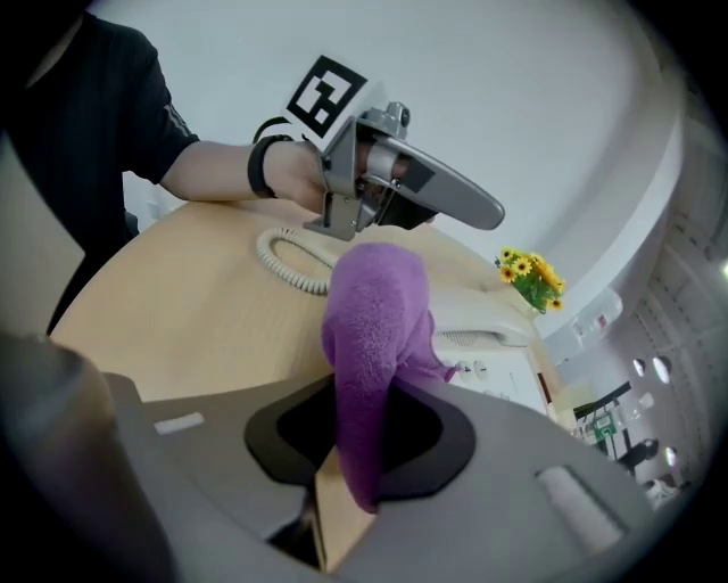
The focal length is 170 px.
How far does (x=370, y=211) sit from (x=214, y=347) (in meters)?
0.173

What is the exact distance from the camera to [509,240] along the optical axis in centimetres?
69.2

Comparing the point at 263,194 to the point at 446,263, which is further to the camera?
the point at 446,263

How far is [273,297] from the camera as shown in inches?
6.03

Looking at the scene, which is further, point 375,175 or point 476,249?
point 476,249

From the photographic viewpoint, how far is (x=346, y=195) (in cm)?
13.7

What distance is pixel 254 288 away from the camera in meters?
0.150

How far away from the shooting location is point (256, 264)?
0.557ft

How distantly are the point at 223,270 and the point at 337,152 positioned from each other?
15.5 centimetres

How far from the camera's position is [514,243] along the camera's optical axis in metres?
0.696

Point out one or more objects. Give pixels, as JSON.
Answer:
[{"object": "cloth", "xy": [370, 330]}, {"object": "phone", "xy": [501, 369]}]

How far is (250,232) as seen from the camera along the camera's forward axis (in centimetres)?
20.0

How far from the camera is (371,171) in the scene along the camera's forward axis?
0.386ft

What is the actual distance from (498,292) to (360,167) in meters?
0.410

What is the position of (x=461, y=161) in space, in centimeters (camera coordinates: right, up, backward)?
(34.2, 45.0, -48.6)

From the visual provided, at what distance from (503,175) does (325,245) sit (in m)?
0.748

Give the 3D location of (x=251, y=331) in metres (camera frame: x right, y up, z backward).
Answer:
(-0.092, -0.037, -0.122)

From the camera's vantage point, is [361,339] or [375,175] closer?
[361,339]
